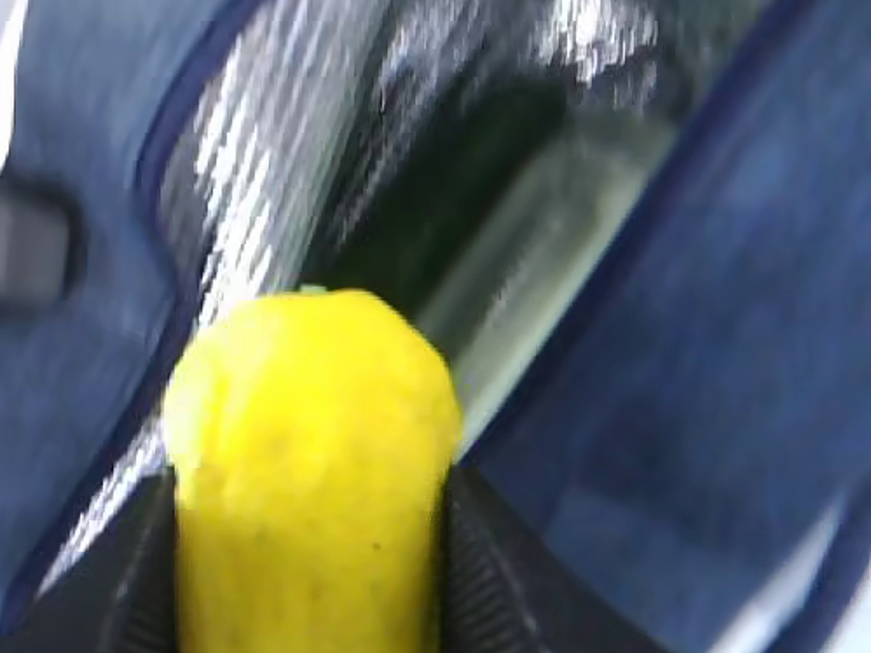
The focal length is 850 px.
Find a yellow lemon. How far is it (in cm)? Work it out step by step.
Location: (309, 418)
Endpoints: (178, 547), (436, 531)
Size in the image = sqrt((436 - 178)^2 + (547 - 531)^2) = 258 px
Actual size ≈ 3.3 cm
Depth = focal length * actual size / size in the image = 850 * 3.3 / 258 = 10.9 cm
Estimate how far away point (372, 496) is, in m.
0.106
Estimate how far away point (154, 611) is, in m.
0.094
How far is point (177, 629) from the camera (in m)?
0.108
